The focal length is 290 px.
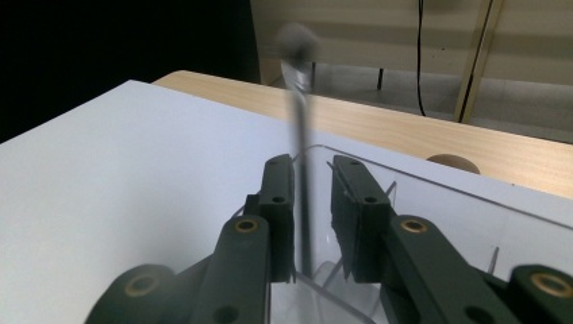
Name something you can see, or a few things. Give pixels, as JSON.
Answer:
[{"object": "brush", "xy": [300, 127]}]

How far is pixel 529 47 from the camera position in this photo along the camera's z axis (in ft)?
3.39

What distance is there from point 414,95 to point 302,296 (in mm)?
1649

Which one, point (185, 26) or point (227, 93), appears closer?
point (227, 93)

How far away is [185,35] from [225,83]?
593 mm

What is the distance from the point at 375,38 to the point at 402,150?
3.751ft

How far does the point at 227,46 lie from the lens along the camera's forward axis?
1166mm

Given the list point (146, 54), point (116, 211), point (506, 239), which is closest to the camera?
point (506, 239)

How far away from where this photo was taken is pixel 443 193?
0.764 ft

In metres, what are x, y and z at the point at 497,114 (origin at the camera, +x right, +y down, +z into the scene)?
(0.995, -0.221, 1.367)

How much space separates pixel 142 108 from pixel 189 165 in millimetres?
191

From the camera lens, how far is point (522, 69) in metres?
1.09

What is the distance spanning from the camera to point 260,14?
1.53m

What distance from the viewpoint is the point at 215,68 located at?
1144 mm

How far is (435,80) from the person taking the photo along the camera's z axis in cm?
165.8

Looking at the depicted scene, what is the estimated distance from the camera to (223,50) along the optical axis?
3.786ft

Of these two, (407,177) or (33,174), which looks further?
(33,174)

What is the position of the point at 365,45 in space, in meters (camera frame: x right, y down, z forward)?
(0.362, -0.527, 1.330)
